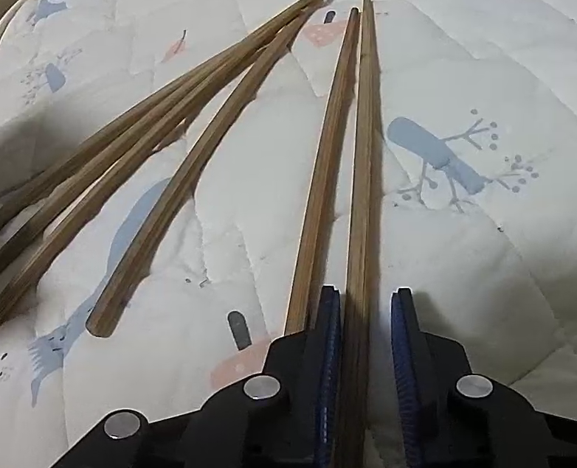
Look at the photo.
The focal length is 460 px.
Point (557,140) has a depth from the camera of 14.8 centimeters.
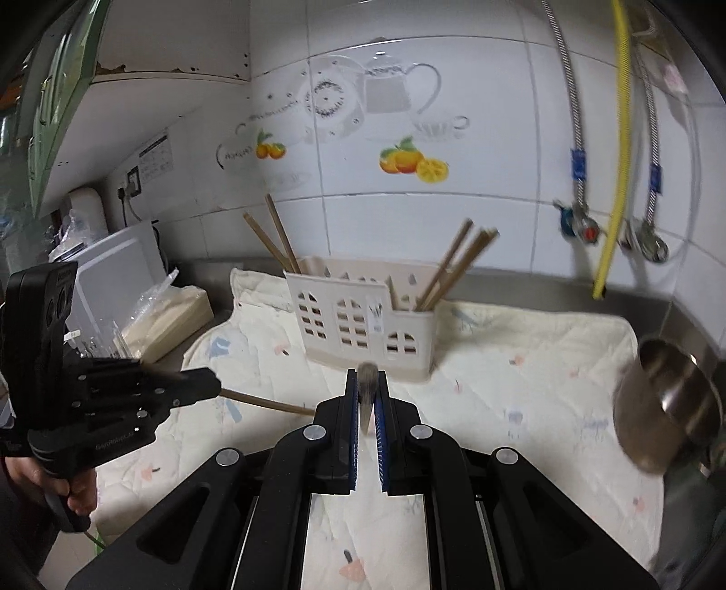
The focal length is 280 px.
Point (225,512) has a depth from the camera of 4.9 centimeters.
